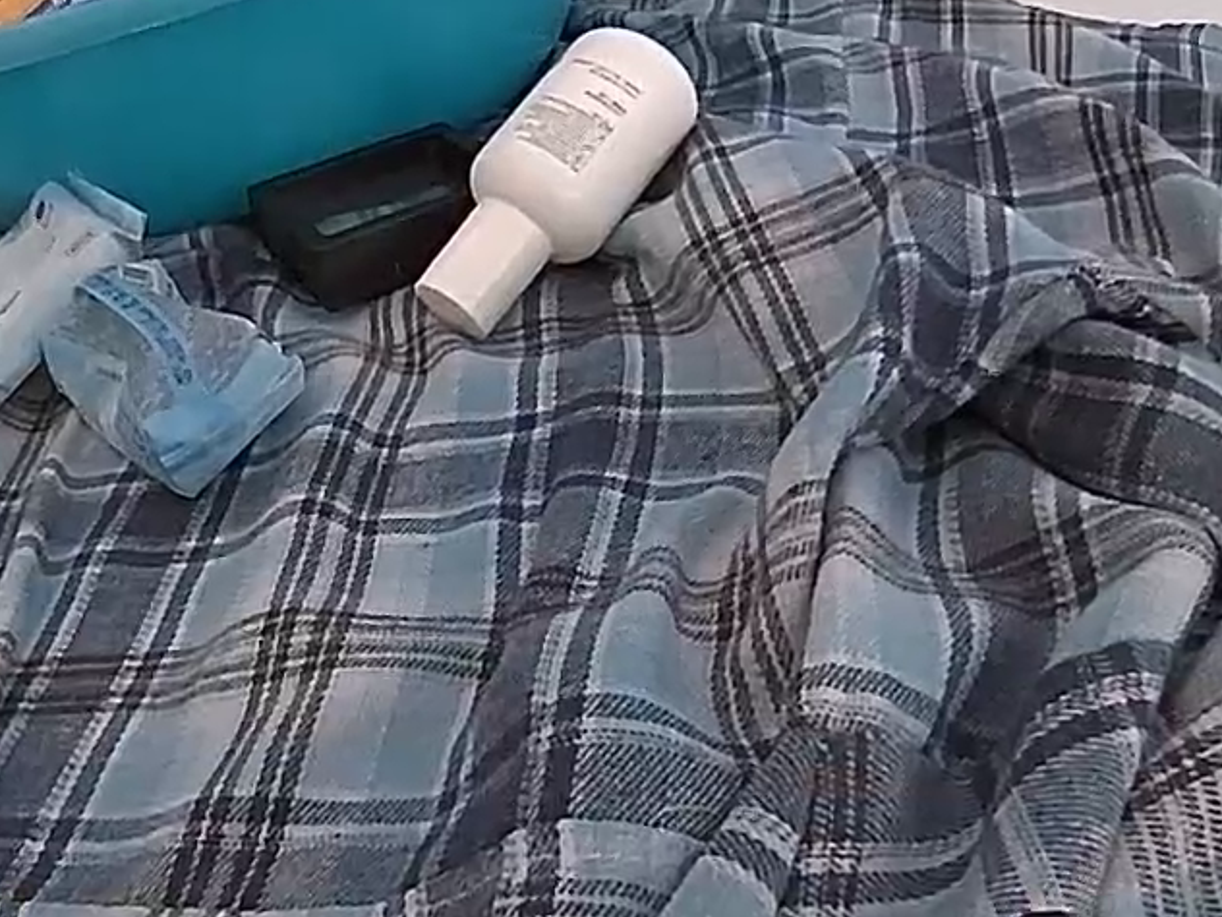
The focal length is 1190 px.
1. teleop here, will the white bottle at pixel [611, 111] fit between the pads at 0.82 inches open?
no
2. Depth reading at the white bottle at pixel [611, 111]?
11.0 inches
